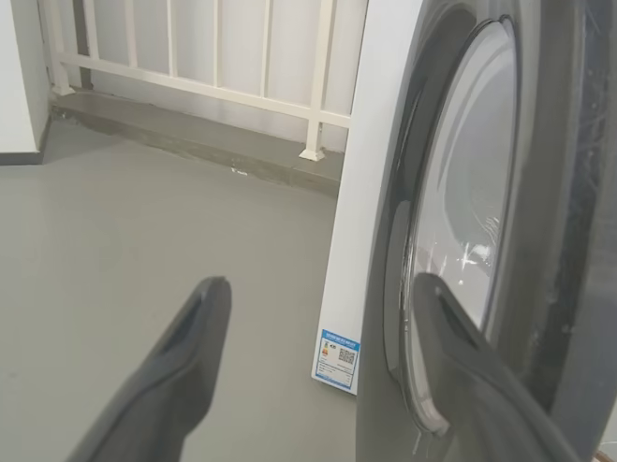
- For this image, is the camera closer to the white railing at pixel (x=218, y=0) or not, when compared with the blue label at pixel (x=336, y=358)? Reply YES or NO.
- NO
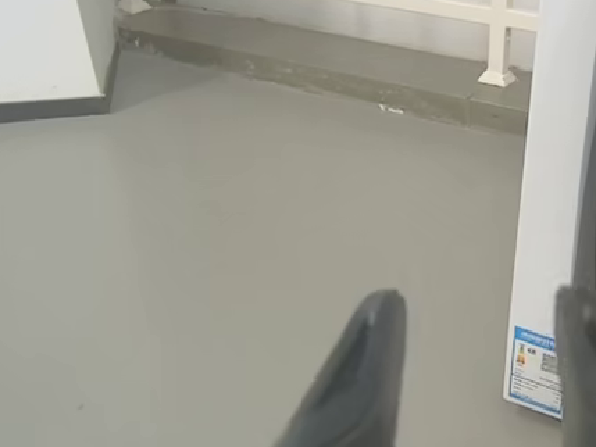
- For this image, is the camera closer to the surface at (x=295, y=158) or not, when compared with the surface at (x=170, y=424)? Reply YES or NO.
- NO
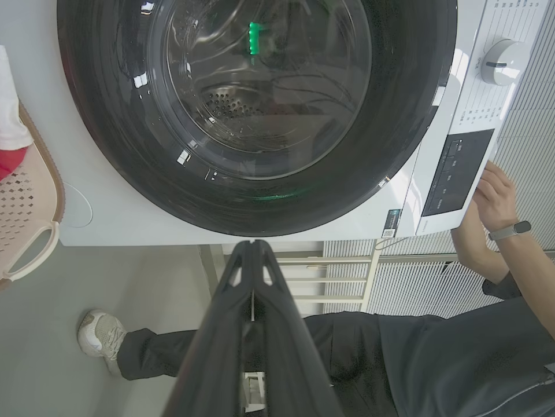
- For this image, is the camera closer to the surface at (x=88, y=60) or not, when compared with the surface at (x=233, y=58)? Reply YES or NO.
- YES
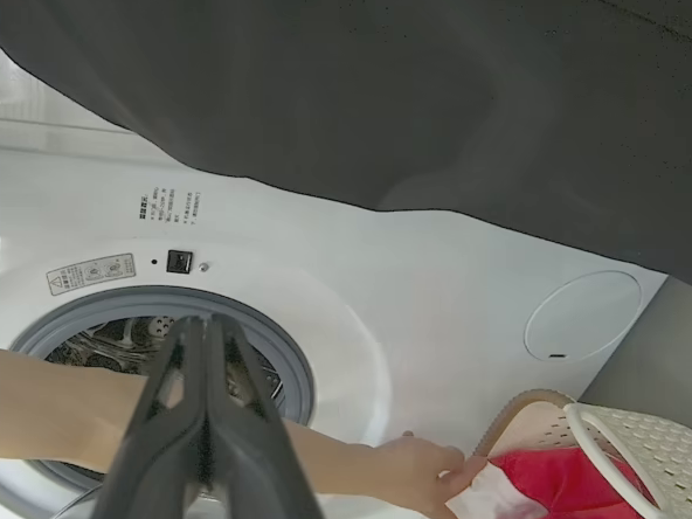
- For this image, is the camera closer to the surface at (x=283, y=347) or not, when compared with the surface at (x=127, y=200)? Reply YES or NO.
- NO
